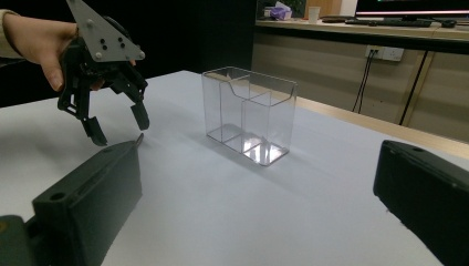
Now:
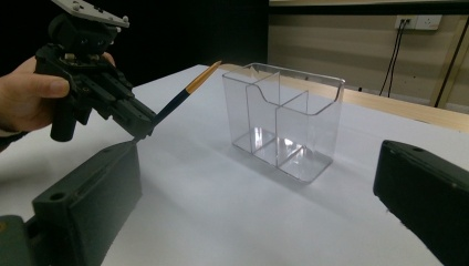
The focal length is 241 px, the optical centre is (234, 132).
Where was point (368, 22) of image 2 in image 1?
[343, 49]
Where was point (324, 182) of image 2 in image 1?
[279, 167]
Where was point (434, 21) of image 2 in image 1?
[397, 54]
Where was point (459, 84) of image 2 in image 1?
[418, 111]
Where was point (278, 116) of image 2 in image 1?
[244, 108]
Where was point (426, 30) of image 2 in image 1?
[391, 61]
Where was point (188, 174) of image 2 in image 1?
[165, 156]
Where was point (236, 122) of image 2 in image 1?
[210, 115]
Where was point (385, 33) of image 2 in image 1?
[357, 60]
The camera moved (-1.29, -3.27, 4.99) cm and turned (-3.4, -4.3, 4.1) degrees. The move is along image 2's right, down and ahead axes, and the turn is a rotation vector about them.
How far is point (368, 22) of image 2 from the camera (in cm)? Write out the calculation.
In image 1: (343, 49)
Lens distortion: small
With the camera's turn undone = (343, 49) rotated by (3.4, 4.3, -4.1) degrees = (361, 20)
Shift in x = 361 - 368 = -7 px, too small to triangulate
Depth: about 127.6 cm
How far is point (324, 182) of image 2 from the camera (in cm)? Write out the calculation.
In image 1: (279, 167)
Lens distortion: small
With the camera's turn undone = (279, 167) rotated by (3.4, 4.3, -4.1) degrees = (300, 149)
Shift in y = 149 - 182 = -33 px
Pixels from centre = 149 - 132 = 17 px
Depth = (focal length * move down - pixels from centre * move ahead) / shift = (241 * (-3.27) - 17 * 4.99) / (-33) = (-788.07 - 84.83) / (-33) = -872.9 / (-33) = 26.5 cm
